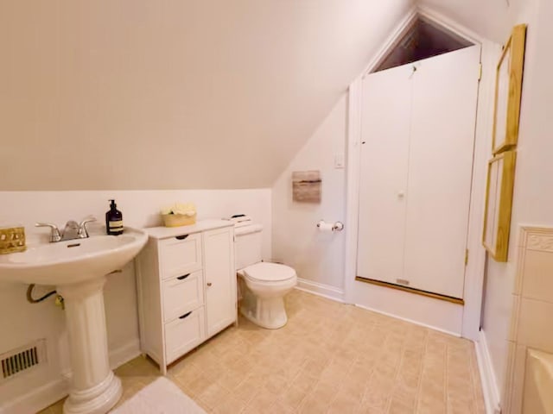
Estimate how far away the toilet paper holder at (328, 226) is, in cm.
224.0
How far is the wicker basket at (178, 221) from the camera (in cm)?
167.3
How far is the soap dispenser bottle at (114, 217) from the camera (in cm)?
139.2
